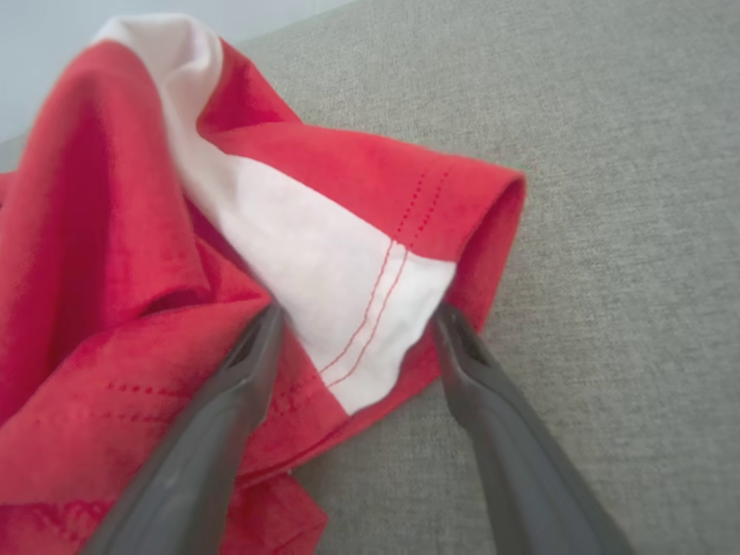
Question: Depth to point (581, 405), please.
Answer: Somewhere near 8.9 cm.

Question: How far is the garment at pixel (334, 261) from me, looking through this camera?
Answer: That's 9.7 cm.

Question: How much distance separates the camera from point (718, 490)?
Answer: That's 7.3 cm.

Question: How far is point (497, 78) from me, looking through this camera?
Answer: 15.0 cm from the camera.

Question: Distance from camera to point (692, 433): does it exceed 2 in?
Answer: Yep

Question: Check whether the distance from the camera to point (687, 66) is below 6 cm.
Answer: Nope

